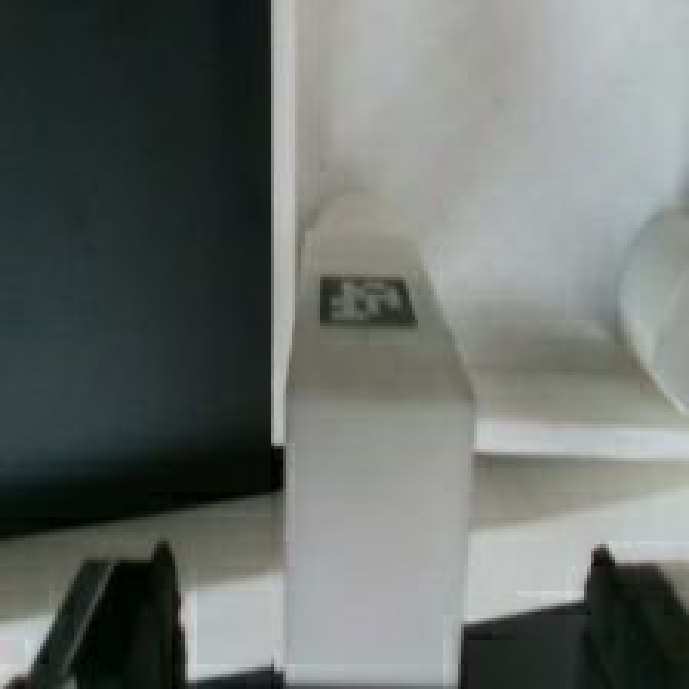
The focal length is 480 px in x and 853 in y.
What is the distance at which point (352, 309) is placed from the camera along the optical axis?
0.10 meters

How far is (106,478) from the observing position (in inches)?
7.10

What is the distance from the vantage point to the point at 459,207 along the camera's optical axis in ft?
0.55

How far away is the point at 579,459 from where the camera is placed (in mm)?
183

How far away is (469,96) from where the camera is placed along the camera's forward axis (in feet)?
0.53

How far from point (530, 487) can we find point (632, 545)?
0.03 meters

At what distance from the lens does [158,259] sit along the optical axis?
16.7 cm

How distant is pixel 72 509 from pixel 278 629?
8.4 centimetres

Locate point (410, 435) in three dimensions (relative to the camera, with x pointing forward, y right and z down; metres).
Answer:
(0.076, 0.010, 0.008)

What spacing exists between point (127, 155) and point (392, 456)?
123 mm

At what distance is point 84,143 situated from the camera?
0.16 metres

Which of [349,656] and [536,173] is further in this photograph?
[536,173]

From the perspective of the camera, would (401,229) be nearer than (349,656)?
No

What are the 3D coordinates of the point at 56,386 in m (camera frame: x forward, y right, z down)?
(0.173, -0.104, 0.009)

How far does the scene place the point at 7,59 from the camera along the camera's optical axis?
0.499ft

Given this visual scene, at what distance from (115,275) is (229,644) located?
0.263 feet

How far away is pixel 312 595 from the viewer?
80mm

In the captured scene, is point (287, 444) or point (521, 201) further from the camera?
point (521, 201)

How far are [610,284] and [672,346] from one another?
0.088ft

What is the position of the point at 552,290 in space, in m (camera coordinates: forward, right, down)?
(0.176, 0.073, -0.010)
